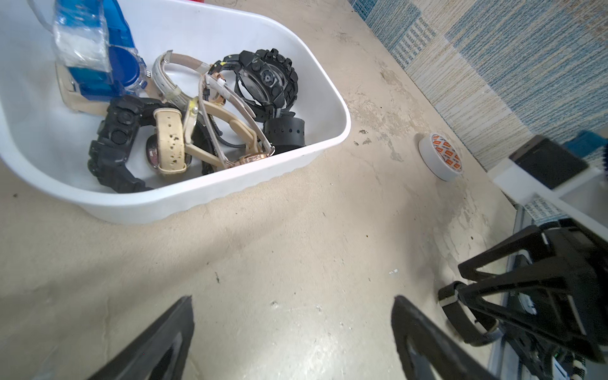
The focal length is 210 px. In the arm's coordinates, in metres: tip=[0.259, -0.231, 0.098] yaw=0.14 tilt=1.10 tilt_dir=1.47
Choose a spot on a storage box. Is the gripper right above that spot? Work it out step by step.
Storage box: at (47, 135)
Going straight down, the gripper lands at: (247, 315)
Offset right in the image ≈ -0.146 m
Offset up in the image ≈ 0.089 m
Image right, in the arm's axes = (cos(yaw), sin(yaw)) = (cos(0.14), sin(0.14)) = (0.990, 0.140)
Image up, in the arm's axes = (-sin(yaw), cos(yaw)) = (-0.140, 0.990)
Move = offset right × image right + offset up × image up = -0.146 × (0.990, 0.140) + 0.089 × (-0.140, 0.990) = (-0.157, 0.068) m
Target = tip + move = (0.259, -0.231) + (-0.157, 0.068) = (0.102, -0.163) m
Length of the move = √((-0.157)² + 0.068²) = 0.171 m
Lined up (within 0.02 m)? 0.171 ≥ 0.02, so no
